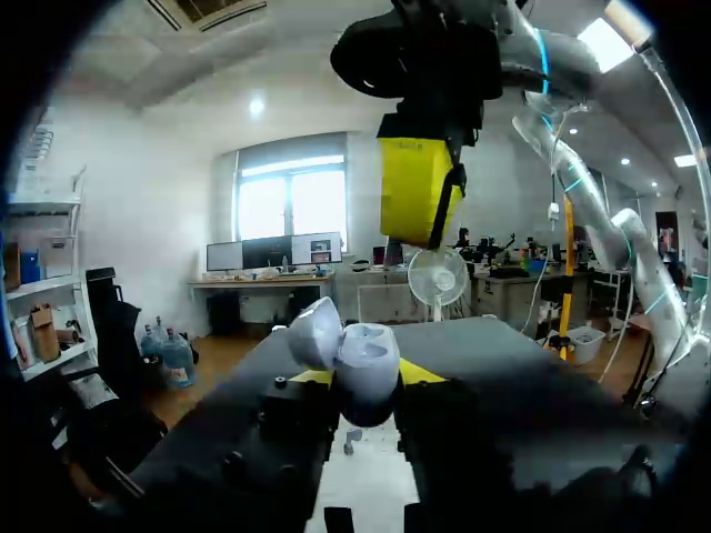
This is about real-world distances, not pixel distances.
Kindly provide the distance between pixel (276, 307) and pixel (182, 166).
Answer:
Straight line: 2234 millimetres.
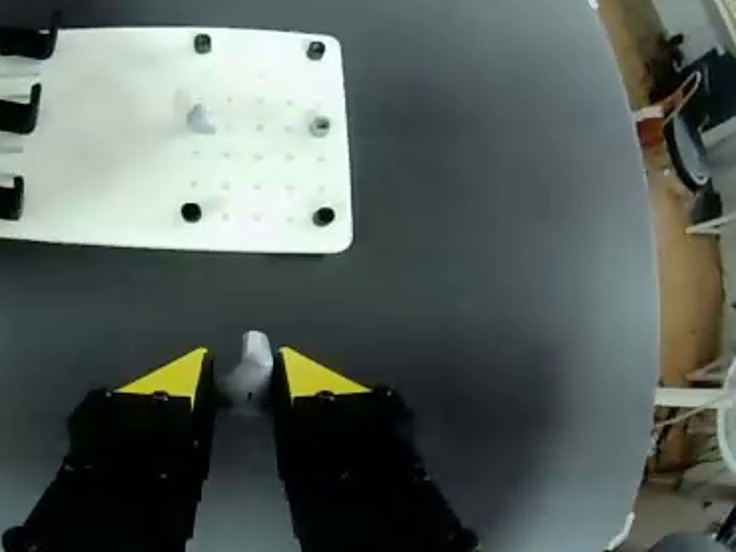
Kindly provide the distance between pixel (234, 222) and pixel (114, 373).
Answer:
Straight line: 120 millimetres.
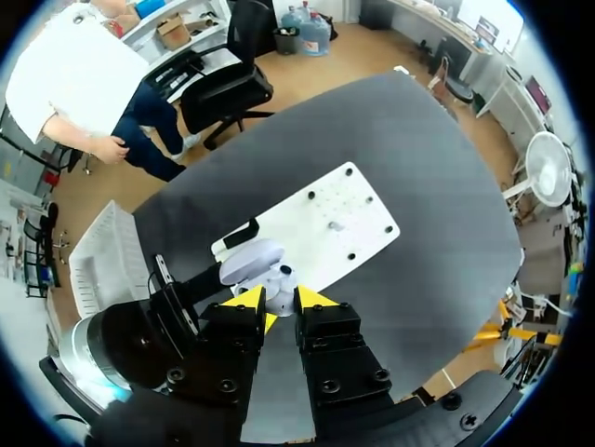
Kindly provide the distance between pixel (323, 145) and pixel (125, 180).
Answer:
Straight line: 1927 millimetres.
